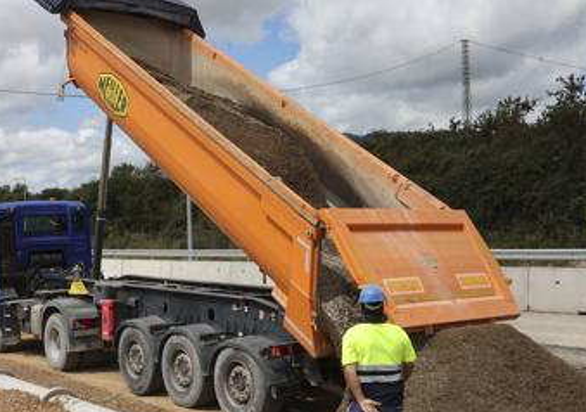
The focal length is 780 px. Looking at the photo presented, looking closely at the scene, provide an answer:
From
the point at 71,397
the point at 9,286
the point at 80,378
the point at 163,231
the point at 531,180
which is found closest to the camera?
the point at 71,397

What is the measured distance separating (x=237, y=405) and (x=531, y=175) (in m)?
27.0

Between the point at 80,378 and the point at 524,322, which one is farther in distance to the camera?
the point at 524,322

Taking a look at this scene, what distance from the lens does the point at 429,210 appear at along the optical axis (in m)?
7.69

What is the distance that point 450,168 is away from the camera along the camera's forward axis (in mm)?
36082

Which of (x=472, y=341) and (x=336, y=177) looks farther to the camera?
(x=336, y=177)

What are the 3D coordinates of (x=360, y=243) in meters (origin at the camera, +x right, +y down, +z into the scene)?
(0.55, 0.31, 6.69)

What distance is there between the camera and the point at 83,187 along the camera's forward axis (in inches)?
2360

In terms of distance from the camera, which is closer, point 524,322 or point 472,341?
point 472,341

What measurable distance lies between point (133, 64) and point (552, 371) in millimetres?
5193

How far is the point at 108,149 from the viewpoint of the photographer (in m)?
10.5

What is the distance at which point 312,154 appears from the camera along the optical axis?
867 cm

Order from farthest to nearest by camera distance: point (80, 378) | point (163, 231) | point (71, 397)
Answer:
point (163, 231) → point (80, 378) → point (71, 397)

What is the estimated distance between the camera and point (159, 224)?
1771 inches

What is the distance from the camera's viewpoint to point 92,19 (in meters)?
9.83

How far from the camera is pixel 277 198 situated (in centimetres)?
698

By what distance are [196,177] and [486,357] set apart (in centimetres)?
332

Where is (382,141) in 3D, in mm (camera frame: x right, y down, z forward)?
(4772, -3506, 43265)

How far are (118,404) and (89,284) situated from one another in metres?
2.98

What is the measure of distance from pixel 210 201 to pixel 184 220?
3442 centimetres

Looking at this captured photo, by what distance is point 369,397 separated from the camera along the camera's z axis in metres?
5.08

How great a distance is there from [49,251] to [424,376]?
26.4 ft

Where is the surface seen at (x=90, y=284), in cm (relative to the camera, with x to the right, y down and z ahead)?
(-296, 115, 1117)
